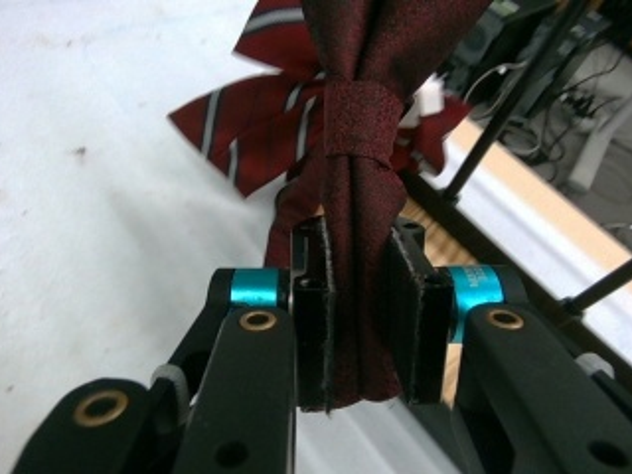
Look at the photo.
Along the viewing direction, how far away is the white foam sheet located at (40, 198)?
230 mm
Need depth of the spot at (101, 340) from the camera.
194 mm
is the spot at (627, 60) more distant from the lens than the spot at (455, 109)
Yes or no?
Yes
